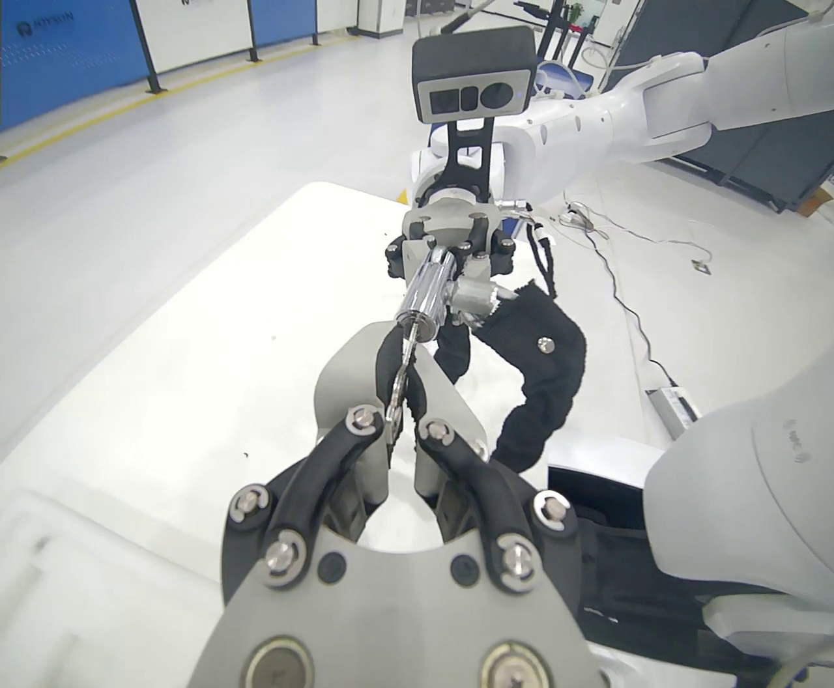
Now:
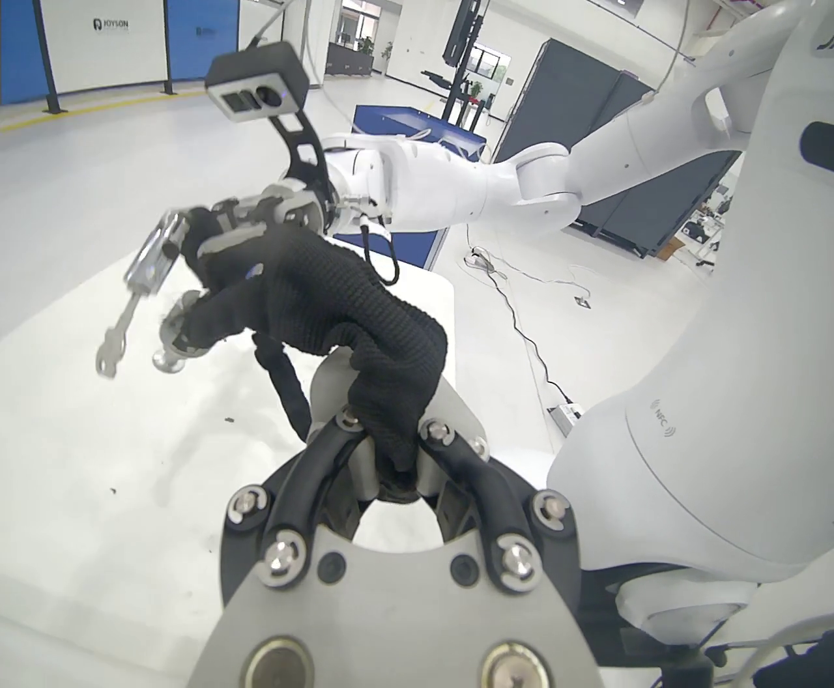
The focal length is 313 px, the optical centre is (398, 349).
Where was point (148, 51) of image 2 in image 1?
[233, 19]
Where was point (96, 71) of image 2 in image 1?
[188, 46]
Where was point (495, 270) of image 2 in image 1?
[595, 228]
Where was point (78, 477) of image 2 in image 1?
[217, 442]
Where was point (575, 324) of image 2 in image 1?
[689, 293]
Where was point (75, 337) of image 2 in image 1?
[206, 318]
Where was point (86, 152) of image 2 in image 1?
[188, 130]
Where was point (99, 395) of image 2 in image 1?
[229, 371]
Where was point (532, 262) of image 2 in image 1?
[640, 219]
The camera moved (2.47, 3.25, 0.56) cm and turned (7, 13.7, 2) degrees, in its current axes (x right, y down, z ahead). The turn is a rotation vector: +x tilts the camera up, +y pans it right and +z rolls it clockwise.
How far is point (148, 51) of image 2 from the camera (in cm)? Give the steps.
Match in image 1: (233, 19)
Lens distortion: too large to triangulate
Estimated depth ≈ 271.7 cm
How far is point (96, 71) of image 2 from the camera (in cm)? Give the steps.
Match in image 1: (188, 46)
Lens distortion: too large to triangulate
Estimated depth ≈ 233.5 cm
